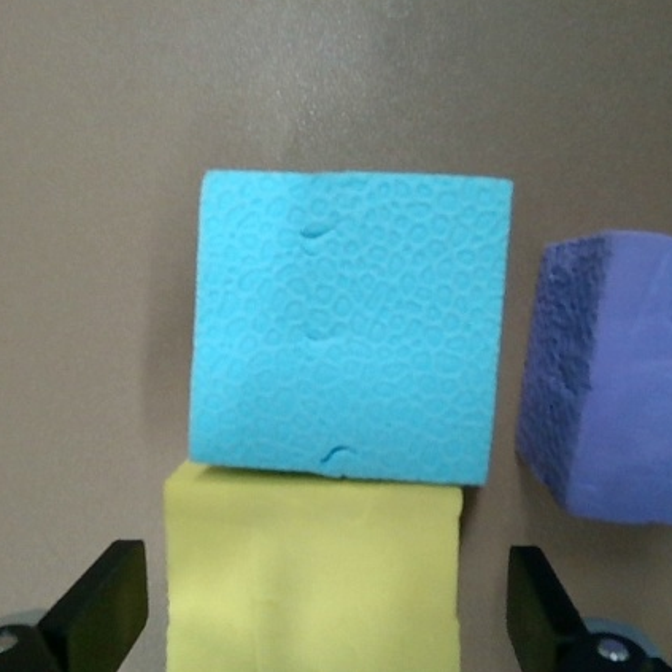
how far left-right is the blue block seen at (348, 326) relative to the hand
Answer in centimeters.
Right: 0.7 cm

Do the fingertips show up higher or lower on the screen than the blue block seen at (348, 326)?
Lower

